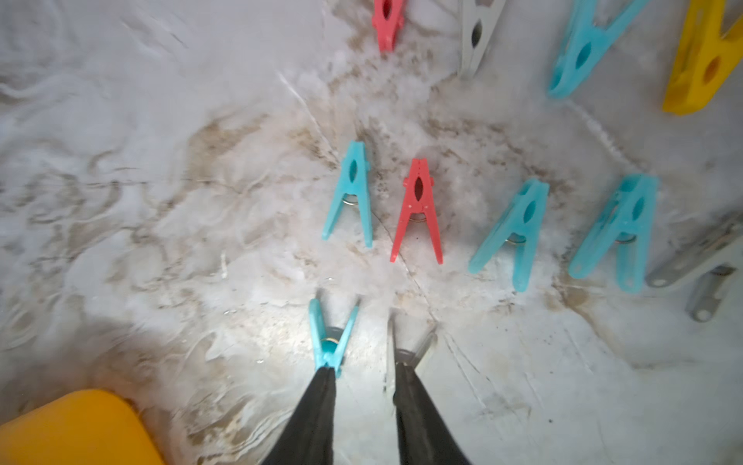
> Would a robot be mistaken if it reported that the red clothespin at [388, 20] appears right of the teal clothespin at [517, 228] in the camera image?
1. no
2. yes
2.
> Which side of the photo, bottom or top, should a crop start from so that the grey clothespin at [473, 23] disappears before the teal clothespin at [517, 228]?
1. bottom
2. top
2.
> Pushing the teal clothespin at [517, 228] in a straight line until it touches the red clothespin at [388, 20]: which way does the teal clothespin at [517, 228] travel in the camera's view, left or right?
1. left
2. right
1.
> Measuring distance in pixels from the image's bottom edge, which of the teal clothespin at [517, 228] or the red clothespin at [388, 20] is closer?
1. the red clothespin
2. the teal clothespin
2.
